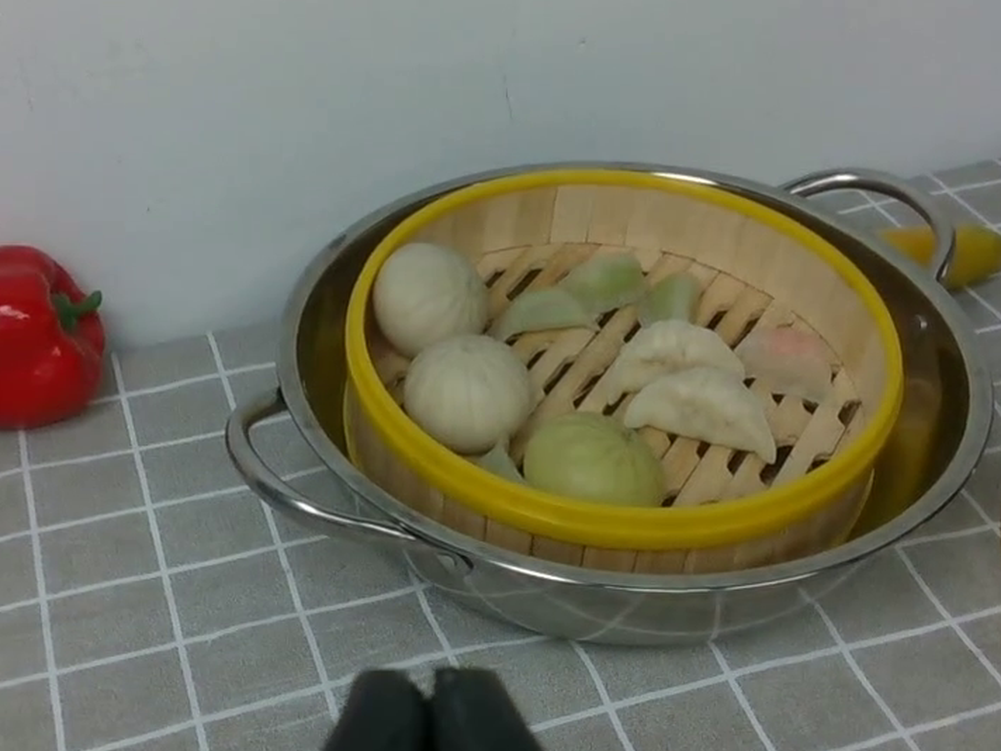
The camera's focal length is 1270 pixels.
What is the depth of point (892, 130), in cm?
70.3
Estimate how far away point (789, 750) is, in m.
0.435
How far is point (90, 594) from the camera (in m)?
0.493
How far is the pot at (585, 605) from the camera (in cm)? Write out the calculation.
Physical size ~ 26.1 cm
Opposite edges: (270, 391), (991, 415)
Size in pixels = sqrt((991 - 270)**2 + (415 - 391)**2) = 721 px
Depth = focal length * physical size / size in pixels = 1270 * 26.1 / 721 = 46.0 cm
